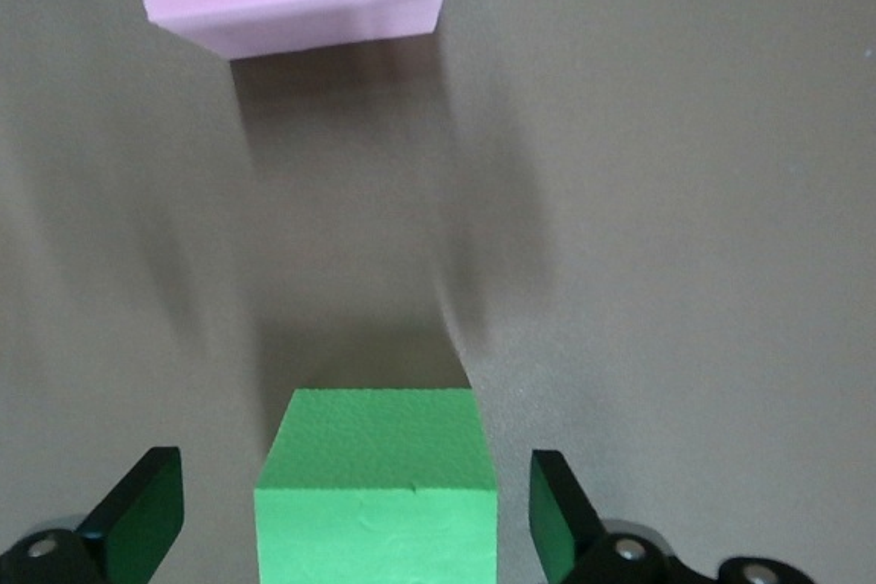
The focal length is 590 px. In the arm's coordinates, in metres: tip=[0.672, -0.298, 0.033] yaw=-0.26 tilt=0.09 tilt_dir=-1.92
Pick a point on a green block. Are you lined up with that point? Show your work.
Green block: at (377, 500)
Spot straight below the gripper: (356, 483)
Error right in the picture ≈ 0.006 m
Error up in the picture ≈ 0.007 m, ignoring height (the point only appears below the landing spot because of the viewpoint)
Picture right, in the arm's axes = (cos(yaw), sin(yaw)) = (cos(-0.26), sin(-0.26)) = (0.966, -0.257)
Picture up, in the arm's axes = (-sin(yaw), cos(yaw)) = (0.257, 0.966)
Move = error right × picture right + error up × picture up = 0.006 × (0.966, -0.257) + 0.007 × (0.257, 0.966) = (0.008, 0.005) m
Target = tip + move = (0.672, -0.298) + (0.008, 0.005) = (0.680, -0.293) m
Length of the move = √(0.008² + 0.005²) = 0.009 m
Lined up (within 0.02 m)? 0.009 < 0.02, so yes
